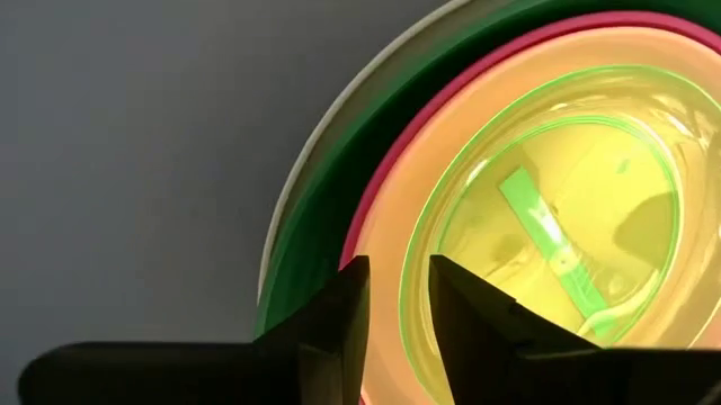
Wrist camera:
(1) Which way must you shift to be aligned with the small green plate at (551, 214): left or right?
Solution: Right.
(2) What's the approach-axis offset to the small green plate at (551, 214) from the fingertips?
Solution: Approx. 0.044 m.
